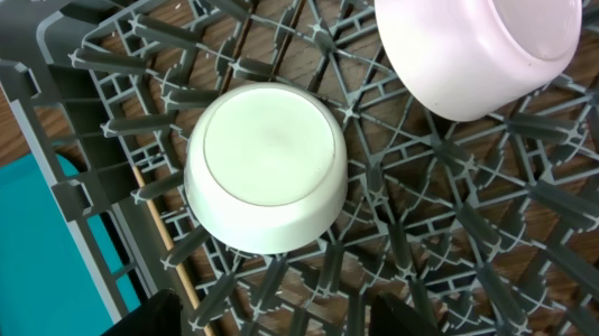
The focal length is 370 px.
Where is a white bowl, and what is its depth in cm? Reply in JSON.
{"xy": [266, 170], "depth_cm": 21.8}
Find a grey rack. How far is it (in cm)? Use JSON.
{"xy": [93, 59], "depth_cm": 26.1}
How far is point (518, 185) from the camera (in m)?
0.271
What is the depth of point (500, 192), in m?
0.276
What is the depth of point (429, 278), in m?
0.300
